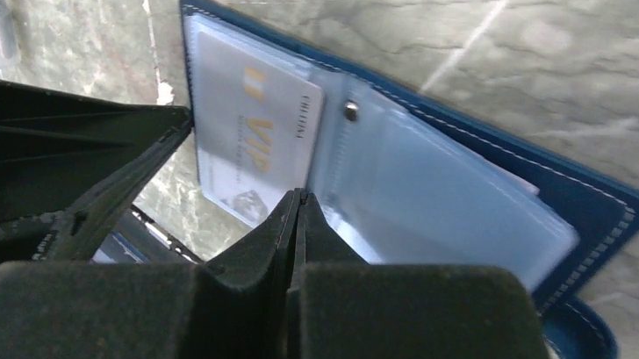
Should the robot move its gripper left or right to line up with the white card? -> Left
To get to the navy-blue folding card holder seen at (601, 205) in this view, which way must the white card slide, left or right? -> Right
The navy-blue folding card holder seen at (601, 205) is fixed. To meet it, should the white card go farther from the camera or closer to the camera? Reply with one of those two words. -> Closer
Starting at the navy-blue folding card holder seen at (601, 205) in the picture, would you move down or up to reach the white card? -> Up
